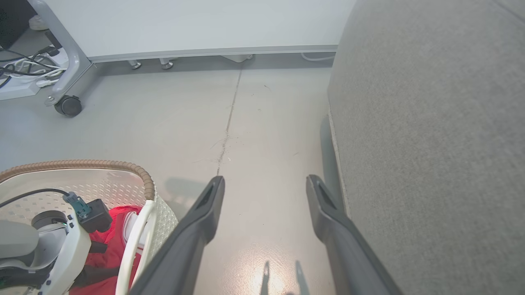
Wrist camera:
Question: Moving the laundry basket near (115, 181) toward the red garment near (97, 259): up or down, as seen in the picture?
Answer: down

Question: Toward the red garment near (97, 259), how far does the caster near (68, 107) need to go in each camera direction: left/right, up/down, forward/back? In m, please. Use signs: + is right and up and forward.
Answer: [0.307, -0.277, -0.270]

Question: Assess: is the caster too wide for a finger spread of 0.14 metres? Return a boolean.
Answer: False

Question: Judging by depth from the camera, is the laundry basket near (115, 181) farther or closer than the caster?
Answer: closer

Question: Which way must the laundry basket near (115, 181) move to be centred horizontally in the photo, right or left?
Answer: right

